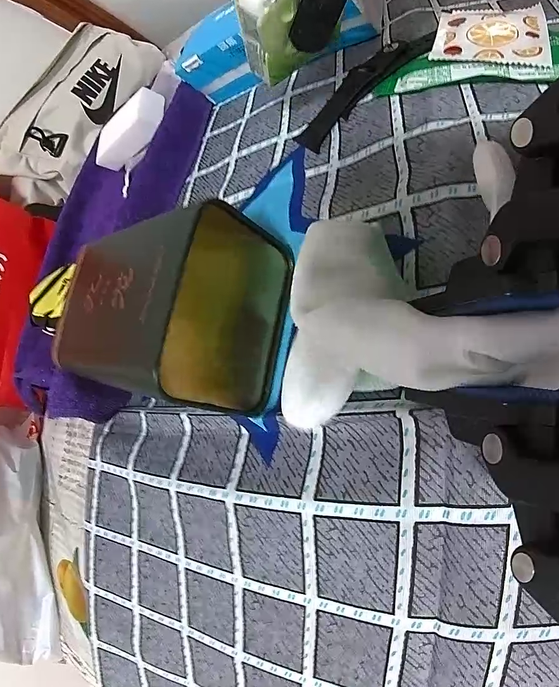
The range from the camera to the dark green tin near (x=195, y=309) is 14.2 cm.
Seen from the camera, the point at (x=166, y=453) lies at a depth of 19.9 cm.
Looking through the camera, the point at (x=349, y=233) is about 12.8 cm away.
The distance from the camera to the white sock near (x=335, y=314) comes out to 10.6 cm.
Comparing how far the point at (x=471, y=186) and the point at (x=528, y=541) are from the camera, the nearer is the point at (x=528, y=541).
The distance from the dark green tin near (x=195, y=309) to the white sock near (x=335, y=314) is 5.9 cm.
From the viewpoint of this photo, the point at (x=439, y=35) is 15.4 cm away.
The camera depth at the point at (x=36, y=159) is 38.9 cm.
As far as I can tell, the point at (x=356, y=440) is 13.8 cm from the camera.
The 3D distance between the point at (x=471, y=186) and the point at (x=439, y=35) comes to 11.4 cm.
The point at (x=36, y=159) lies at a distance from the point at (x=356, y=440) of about 50.7 cm.
